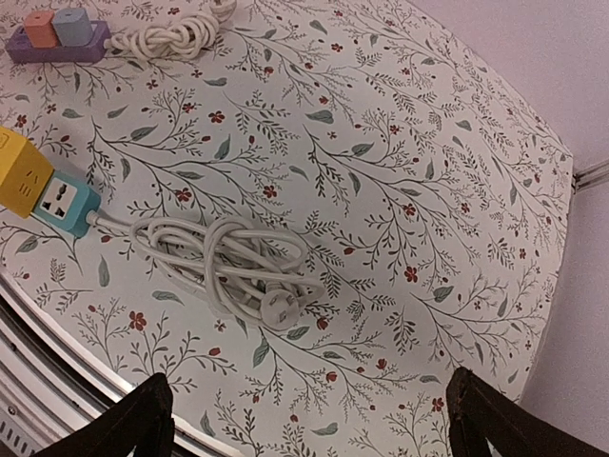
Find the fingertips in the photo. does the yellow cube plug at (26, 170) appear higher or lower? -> In the photo, the yellow cube plug at (26, 170) appears higher than the fingertips.
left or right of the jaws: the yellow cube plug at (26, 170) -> It's left for the yellow cube plug at (26, 170).
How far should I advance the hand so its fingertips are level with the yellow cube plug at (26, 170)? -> Approx. 146 millimetres.
